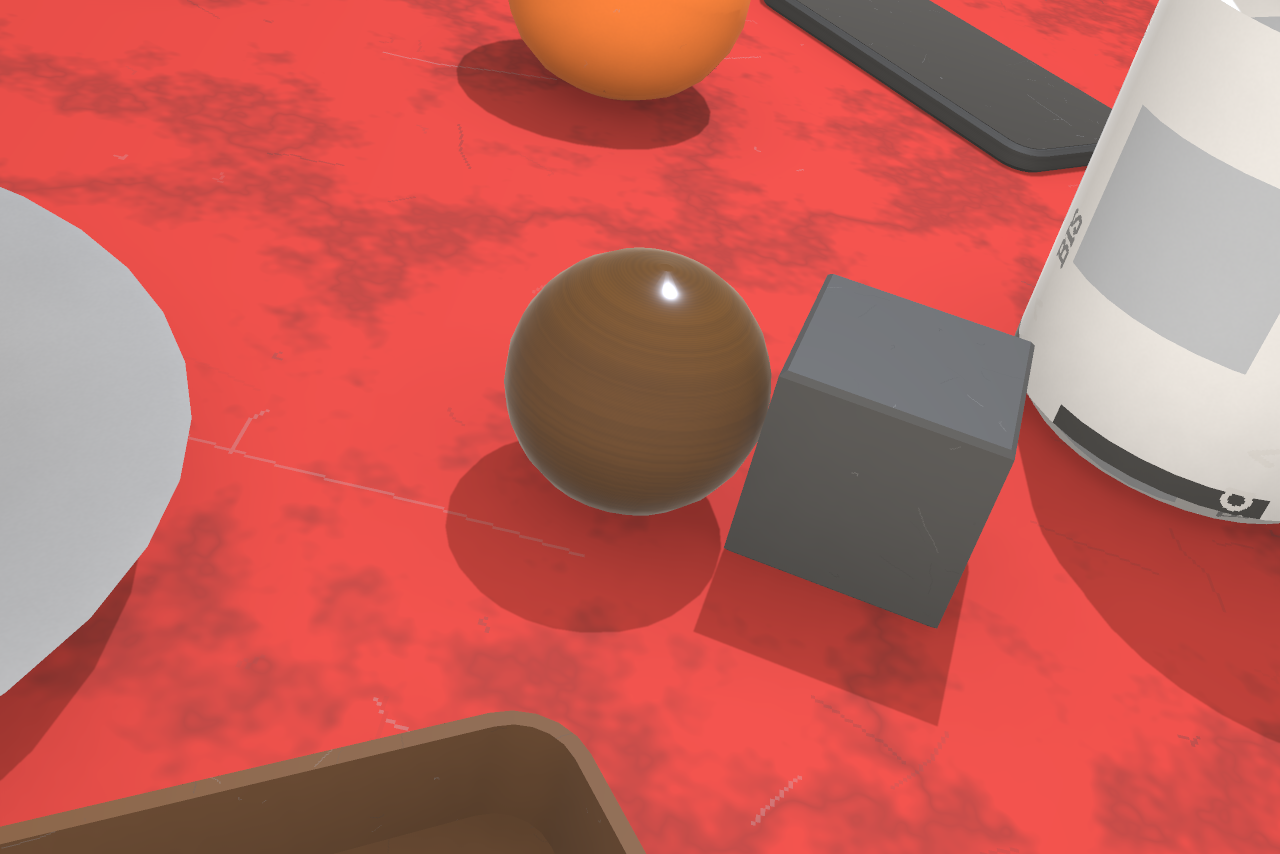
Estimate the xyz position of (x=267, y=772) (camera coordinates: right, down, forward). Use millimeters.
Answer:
(-48, 44, 177)

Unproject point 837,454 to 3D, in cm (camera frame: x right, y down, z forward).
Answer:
(3.5, 0.5, 24.7)

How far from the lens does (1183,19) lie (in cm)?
27.8

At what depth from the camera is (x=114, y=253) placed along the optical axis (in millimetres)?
306

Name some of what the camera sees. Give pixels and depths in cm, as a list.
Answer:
- cube (883, 449): 24.4 cm

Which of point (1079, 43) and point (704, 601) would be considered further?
point (1079, 43)

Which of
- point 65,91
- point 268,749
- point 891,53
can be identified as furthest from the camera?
point 891,53

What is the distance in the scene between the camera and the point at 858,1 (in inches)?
21.09

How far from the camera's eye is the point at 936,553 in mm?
251

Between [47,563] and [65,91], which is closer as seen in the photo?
[47,563]

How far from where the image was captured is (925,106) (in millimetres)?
476

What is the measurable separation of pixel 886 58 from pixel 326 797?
0.377 m

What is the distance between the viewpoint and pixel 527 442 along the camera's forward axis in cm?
25.2

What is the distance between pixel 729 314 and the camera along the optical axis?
24.7cm

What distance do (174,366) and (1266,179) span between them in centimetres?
20.8

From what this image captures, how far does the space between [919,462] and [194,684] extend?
12.6 cm

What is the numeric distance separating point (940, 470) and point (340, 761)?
0.116 m

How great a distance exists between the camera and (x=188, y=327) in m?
0.290
